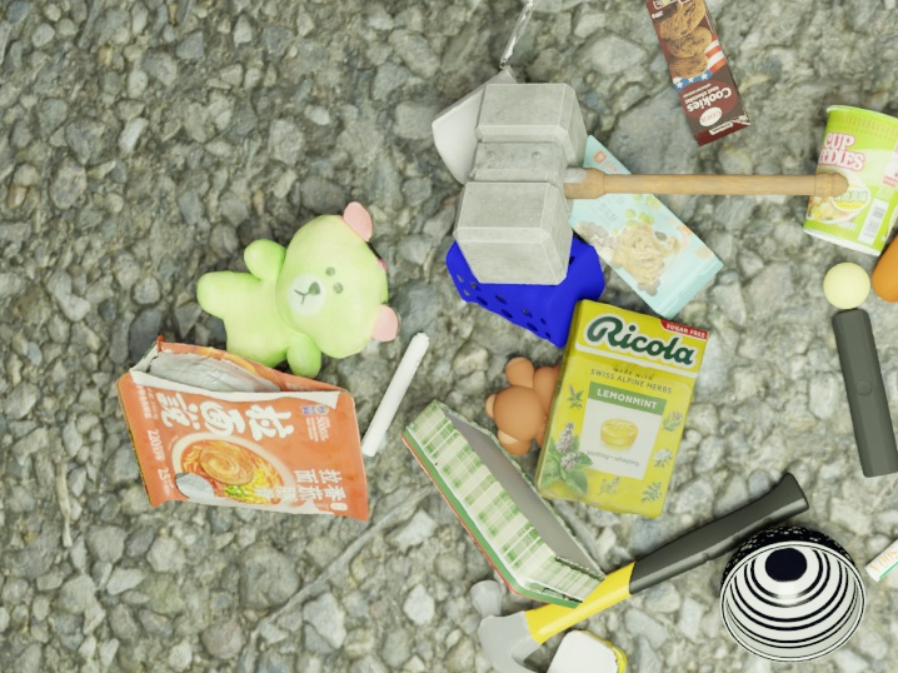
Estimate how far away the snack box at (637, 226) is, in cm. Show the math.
Edges: (586, 139), (721, 270)
Real span: about 17.4 cm
Span in pixels = sqrt((721 - 586)^2 + (270 - 139)^2) = 188 px
Focal length: about 1150 px
Depth = focal length * real span / span in pixels = 1150 * 17.4 / 188 = 106.4 cm
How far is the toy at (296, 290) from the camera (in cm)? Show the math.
Edges: (196, 298), (372, 227)
Real span: about 18.7 cm
Span in pixels = sqrt((372 - 196)^2 + (298 - 227)^2) = 190 px
Depth = focal length * real span / span in pixels = 1150 * 18.7 / 190 = 113.2 cm
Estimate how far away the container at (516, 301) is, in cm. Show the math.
Edges: (453, 283), (605, 283)
Real span: about 14.1 cm
Span in pixels = 605 - 453 = 152 px
Depth = focal length * real span / span in pixels = 1150 * 14.1 / 152 = 106.7 cm
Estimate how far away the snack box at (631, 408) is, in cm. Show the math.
Edges: (644, 313), (593, 506)
Real span: about 17.9 cm
Span in pixels = sqrt((644 - 593)^2 + (506 - 313)^2) = 200 px
Depth = focal length * real span / span in pixels = 1150 * 17.9 / 200 = 102.9 cm
